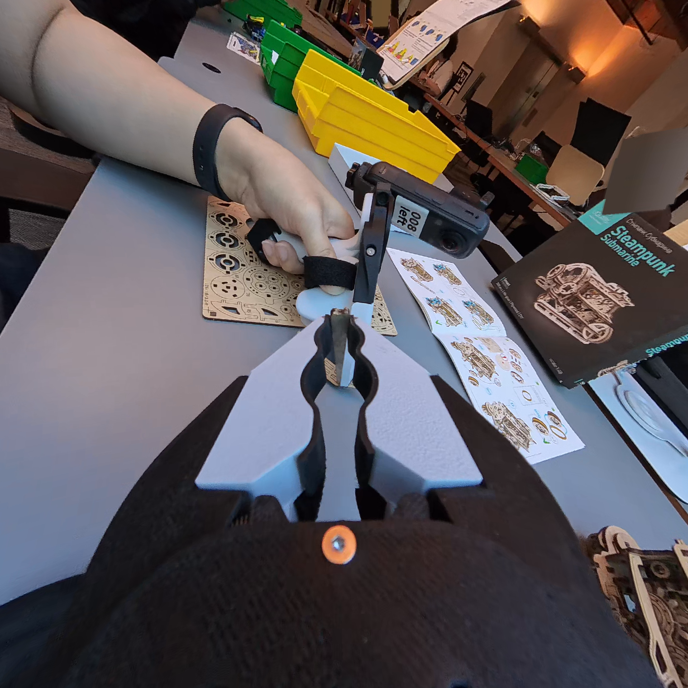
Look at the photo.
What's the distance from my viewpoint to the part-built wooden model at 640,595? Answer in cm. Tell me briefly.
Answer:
Maybe 16.9 centimetres.
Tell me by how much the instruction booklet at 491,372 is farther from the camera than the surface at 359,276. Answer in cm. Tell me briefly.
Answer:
Looks like 11.4 centimetres.
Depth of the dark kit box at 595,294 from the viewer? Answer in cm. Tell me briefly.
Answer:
35.8 centimetres or so.
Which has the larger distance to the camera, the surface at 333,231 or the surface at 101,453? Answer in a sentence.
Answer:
That's the surface at 333,231.
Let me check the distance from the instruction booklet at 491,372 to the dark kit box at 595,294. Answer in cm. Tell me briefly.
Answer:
Looks like 17.9 centimetres.
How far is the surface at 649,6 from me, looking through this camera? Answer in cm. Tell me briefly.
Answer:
Estimated at 402.0 centimetres.
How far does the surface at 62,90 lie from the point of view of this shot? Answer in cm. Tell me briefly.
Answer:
Somewhere near 24.1 centimetres.
